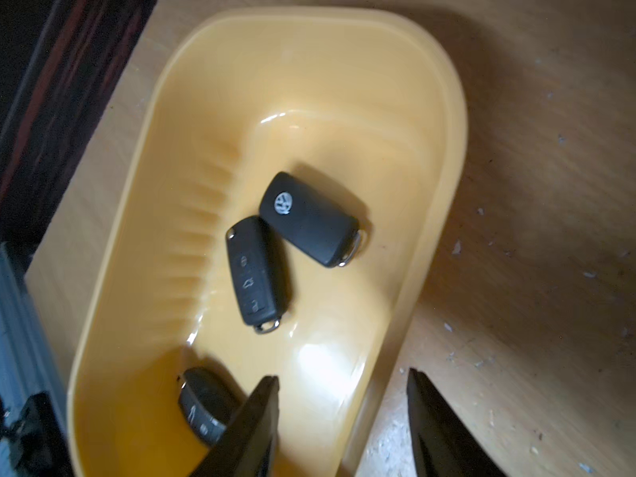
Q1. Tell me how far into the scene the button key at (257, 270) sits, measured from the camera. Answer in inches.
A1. ~6.5 in

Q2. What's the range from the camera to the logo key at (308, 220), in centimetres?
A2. ~15.4 cm

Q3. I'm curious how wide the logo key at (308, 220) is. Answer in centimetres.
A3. ~3.3 cm

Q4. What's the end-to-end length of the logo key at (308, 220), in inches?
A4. ~2.6 in

